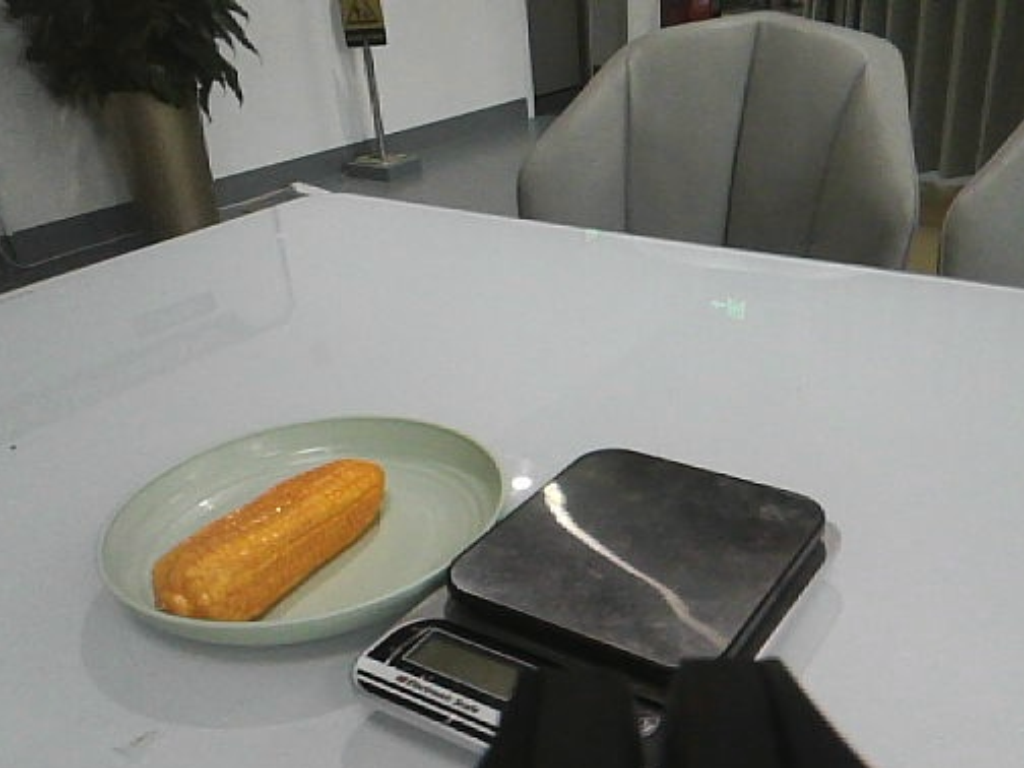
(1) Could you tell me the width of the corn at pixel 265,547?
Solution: The span of the corn at pixel 265,547 from edge to edge is 4.5 cm.
